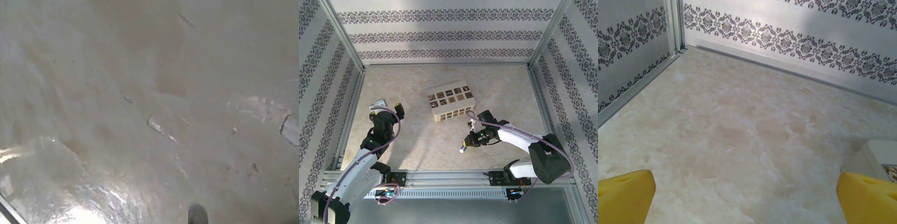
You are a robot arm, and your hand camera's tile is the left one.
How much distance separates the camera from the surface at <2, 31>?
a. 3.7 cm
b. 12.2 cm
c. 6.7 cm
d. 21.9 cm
d. 21.9 cm
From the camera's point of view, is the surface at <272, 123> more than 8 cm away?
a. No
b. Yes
b. Yes
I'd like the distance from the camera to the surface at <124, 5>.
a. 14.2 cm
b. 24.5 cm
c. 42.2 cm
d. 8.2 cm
a. 14.2 cm
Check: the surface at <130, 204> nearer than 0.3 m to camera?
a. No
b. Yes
b. Yes
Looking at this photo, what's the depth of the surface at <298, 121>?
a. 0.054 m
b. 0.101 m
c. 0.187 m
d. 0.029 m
b. 0.101 m
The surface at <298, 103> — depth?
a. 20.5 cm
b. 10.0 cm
b. 10.0 cm
